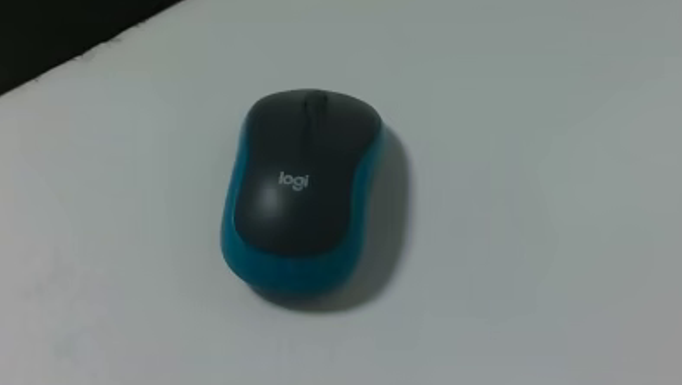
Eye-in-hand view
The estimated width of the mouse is 52 mm.
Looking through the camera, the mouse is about 386 mm away.
